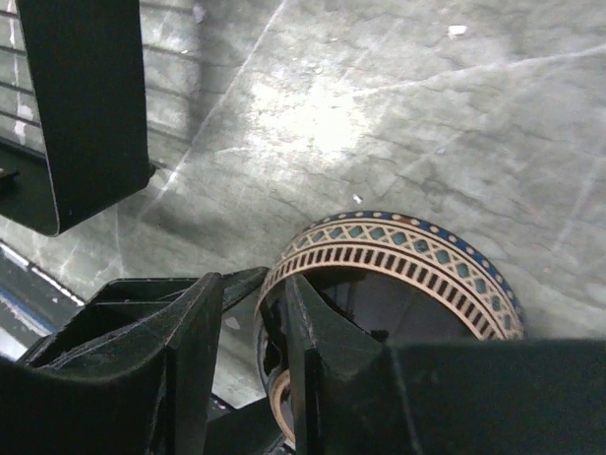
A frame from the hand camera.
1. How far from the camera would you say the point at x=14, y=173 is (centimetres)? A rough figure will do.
19cm
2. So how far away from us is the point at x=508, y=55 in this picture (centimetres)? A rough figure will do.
13cm
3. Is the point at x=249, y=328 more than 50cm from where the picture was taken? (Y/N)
N
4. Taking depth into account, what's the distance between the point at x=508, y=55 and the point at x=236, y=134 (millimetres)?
106mm
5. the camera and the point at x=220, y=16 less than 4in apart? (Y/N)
N
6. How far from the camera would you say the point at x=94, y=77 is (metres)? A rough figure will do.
0.15m
